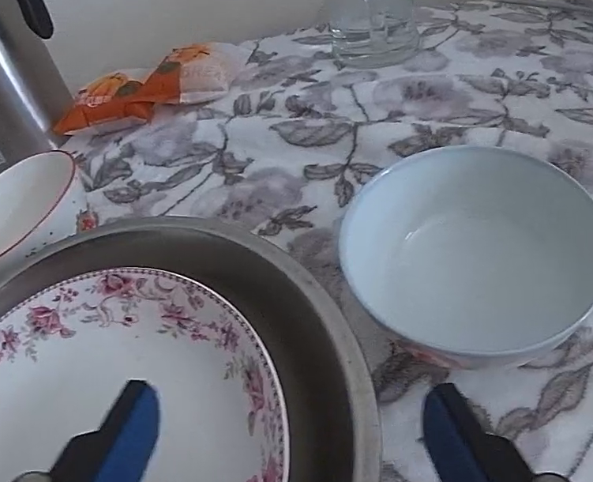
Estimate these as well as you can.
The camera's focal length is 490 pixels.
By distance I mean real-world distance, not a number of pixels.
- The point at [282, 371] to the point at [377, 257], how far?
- 7.3 centimeters
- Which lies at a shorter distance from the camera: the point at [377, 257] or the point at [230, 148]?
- the point at [377, 257]
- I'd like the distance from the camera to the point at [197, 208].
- 32.4 centimeters
